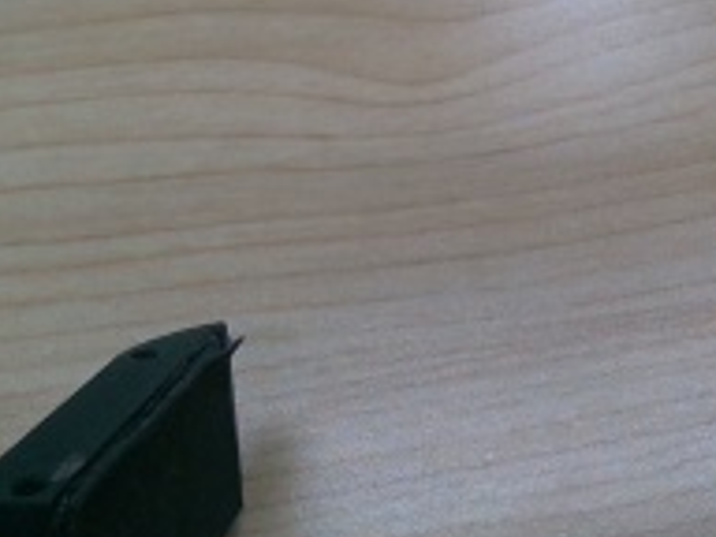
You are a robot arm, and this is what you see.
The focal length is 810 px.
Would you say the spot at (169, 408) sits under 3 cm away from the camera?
No
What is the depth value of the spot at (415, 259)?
The spot at (415, 259) lies at roughly 12.9 cm from the camera.
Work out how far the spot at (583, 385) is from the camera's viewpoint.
Measured from the camera, the spot at (583, 385) is 11.3 cm away.
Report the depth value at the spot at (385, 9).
The depth of the spot at (385, 9) is 16.1 cm.
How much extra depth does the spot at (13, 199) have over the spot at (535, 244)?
The extra depth of the spot at (13, 199) over the spot at (535, 244) is 2.0 cm.
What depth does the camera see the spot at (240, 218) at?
Along the camera's viewing axis, the spot at (240, 218) is 13.9 cm out.
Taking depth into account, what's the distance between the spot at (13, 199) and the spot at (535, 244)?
Measured in 3D, the distance from the spot at (13, 199) to the spot at (535, 244) is 8.8 cm.
